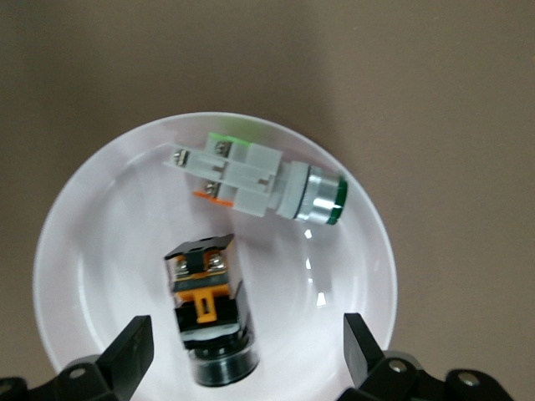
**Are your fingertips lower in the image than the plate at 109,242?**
Yep.

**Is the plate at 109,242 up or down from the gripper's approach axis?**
You'd move up.

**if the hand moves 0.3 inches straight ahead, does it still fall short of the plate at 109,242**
Yep.

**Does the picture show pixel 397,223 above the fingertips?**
Yep.

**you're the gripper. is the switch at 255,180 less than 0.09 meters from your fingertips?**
Yep.

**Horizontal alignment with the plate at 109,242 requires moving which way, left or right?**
Left, no doubt.

